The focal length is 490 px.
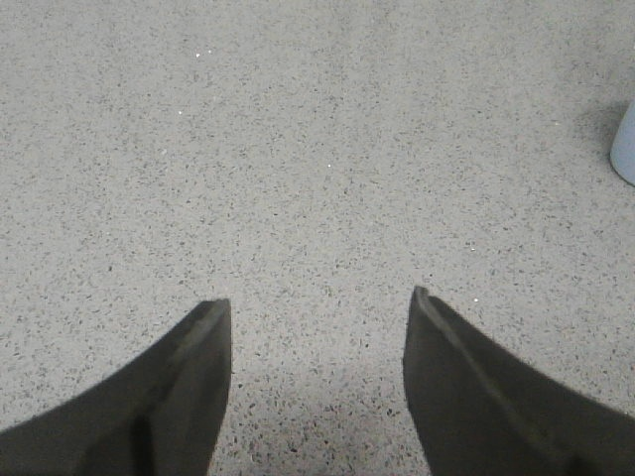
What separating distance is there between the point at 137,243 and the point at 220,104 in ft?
0.469

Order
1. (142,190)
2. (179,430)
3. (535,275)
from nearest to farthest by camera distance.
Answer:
1. (179,430)
2. (535,275)
3. (142,190)

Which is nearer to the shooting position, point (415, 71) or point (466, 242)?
point (466, 242)

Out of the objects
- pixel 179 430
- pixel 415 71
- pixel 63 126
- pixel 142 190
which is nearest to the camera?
pixel 179 430

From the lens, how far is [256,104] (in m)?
0.412

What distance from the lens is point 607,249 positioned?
339 millimetres

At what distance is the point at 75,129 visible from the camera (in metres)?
0.391

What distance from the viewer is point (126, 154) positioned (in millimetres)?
378

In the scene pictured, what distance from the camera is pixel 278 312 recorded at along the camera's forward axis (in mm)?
307

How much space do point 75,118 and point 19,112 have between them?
4.8 centimetres

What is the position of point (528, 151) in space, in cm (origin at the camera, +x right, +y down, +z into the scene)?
(16.7, -5.1, 38.9)

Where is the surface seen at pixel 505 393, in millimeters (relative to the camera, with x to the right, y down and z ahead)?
(29, 27, 75)

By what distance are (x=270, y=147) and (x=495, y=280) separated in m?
0.193

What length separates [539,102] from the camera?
1.379 feet

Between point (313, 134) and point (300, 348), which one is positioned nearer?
point (300, 348)

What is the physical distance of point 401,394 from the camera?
0.281m

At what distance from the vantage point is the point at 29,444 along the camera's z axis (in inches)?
2.48

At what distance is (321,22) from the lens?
1.571 ft

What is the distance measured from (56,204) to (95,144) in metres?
0.060

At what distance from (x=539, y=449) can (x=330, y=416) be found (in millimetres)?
225

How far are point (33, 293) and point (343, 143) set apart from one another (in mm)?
241

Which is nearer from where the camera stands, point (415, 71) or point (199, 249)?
point (199, 249)

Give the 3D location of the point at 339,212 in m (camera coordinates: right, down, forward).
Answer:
(0.015, -0.002, 0.351)
